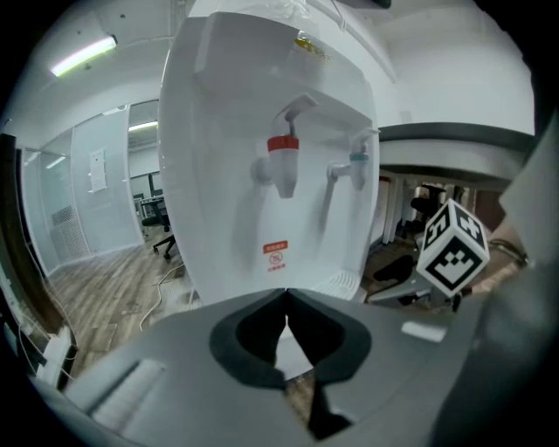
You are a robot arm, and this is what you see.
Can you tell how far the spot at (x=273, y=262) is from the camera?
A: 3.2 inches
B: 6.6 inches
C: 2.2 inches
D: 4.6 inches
B
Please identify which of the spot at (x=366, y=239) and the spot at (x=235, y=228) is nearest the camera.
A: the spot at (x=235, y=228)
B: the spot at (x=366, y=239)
A
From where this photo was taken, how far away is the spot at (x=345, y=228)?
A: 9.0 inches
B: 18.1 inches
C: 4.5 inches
A
